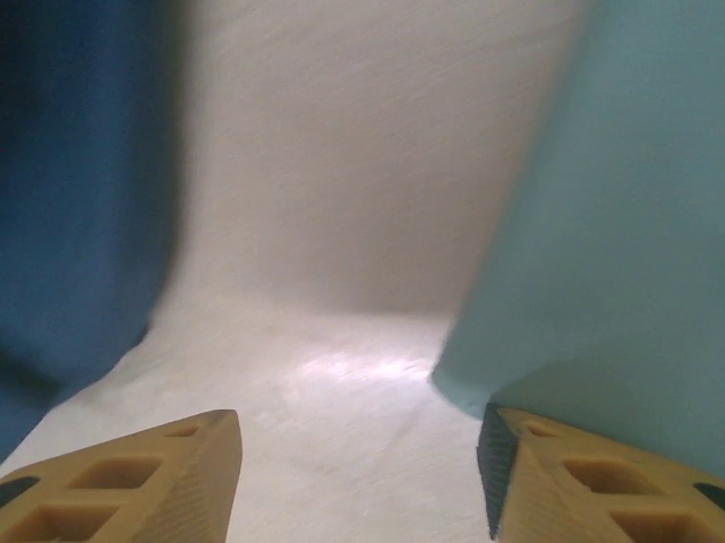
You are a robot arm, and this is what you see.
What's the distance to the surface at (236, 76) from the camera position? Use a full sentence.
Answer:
The surface at (236, 76) sits 10.9 cm from the camera.
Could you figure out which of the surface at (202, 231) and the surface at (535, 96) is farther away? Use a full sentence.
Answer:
Looking at the surface at (202, 231) and the surface at (535, 96), the one further back is the surface at (202, 231).
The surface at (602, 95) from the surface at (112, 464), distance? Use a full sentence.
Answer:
In the real scene, the surface at (602, 95) and the surface at (112, 464) are separated by 10.6 cm, point to point.
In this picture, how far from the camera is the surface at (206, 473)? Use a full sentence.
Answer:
The camera sees the surface at (206, 473) at a depth of 7.6 cm.
